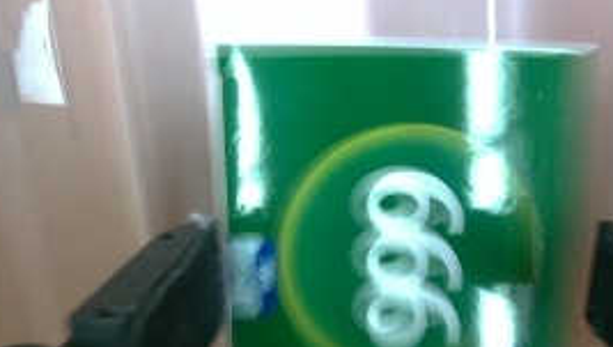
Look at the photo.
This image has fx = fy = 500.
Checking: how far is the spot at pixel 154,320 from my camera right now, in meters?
That's 0.07 m.
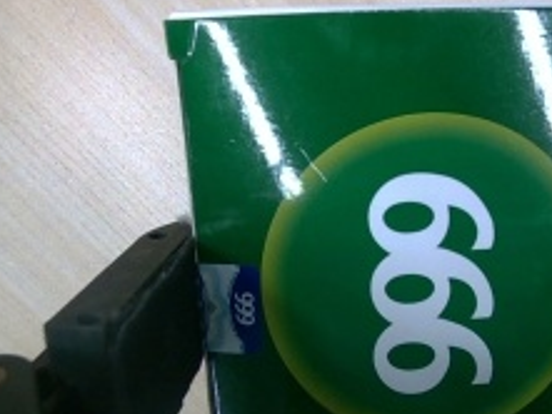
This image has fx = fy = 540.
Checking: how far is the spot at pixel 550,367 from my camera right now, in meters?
That's 0.08 m.
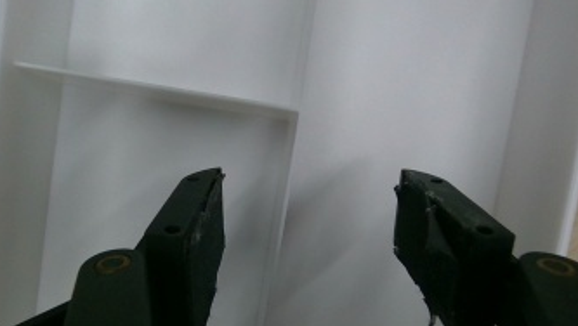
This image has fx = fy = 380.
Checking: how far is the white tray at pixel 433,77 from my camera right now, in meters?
That's 0.14 m.
